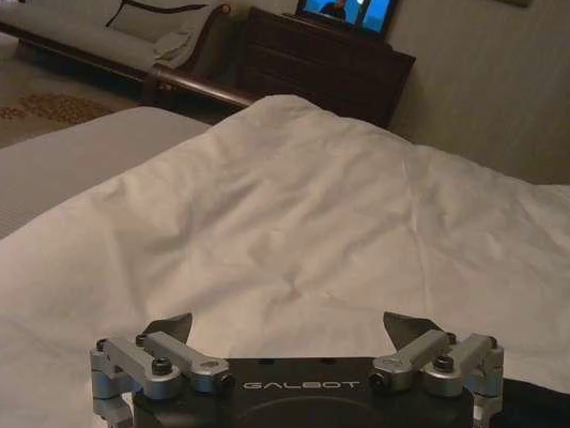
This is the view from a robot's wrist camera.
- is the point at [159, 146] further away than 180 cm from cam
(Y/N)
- N
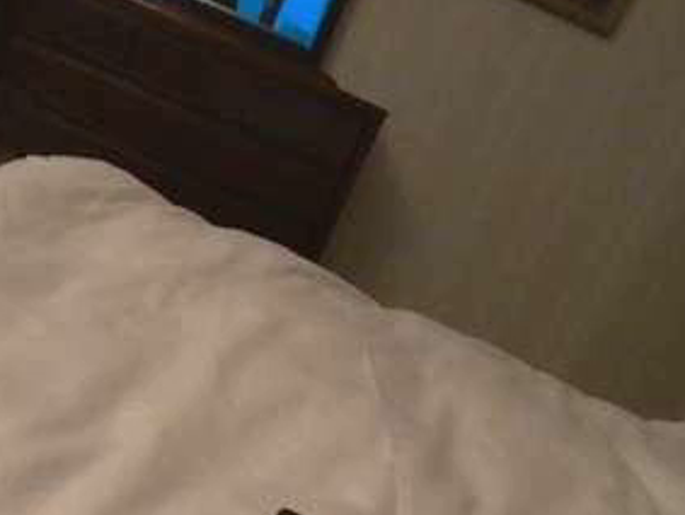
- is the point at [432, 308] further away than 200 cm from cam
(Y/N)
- Y
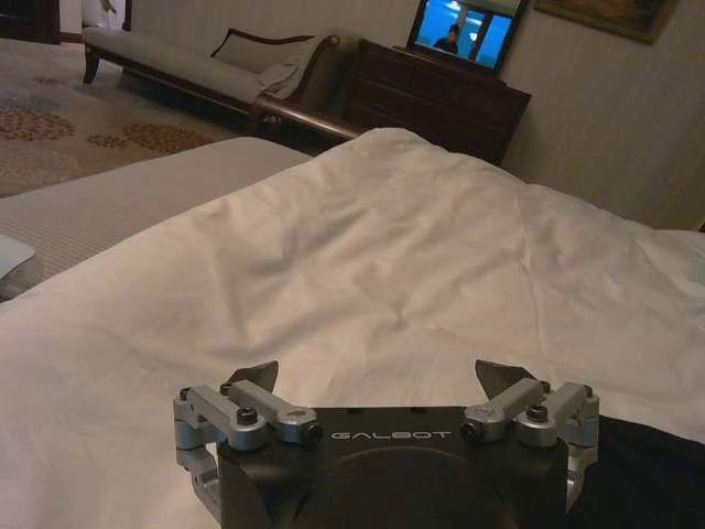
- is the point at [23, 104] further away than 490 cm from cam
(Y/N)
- N
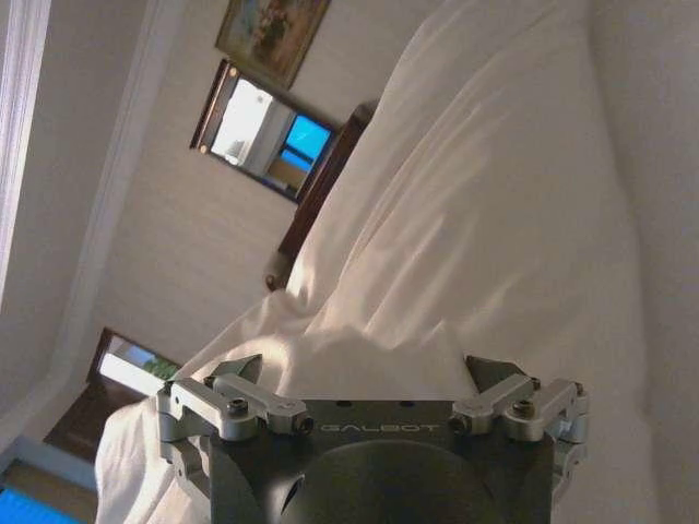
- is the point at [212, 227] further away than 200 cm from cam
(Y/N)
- Y
